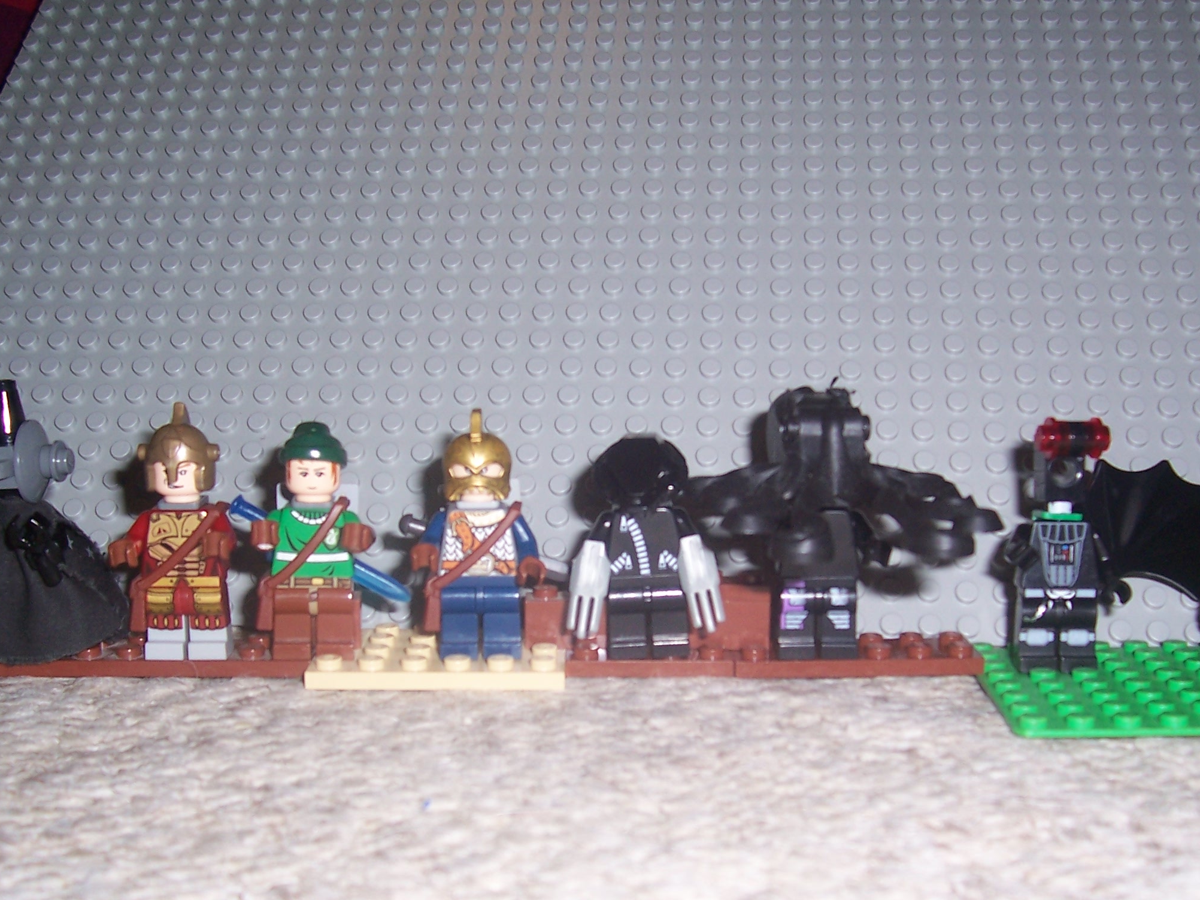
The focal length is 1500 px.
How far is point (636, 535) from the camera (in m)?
0.28
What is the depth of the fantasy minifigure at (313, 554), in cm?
28.4
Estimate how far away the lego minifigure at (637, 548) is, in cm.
28.6
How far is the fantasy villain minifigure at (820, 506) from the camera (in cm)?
28.6
